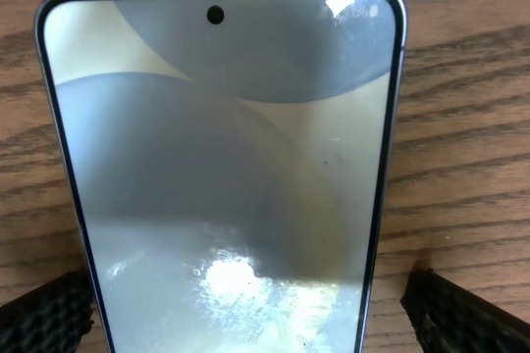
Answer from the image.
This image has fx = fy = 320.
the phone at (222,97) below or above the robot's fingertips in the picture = above
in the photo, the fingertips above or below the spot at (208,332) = above
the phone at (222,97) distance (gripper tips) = 0.06 m
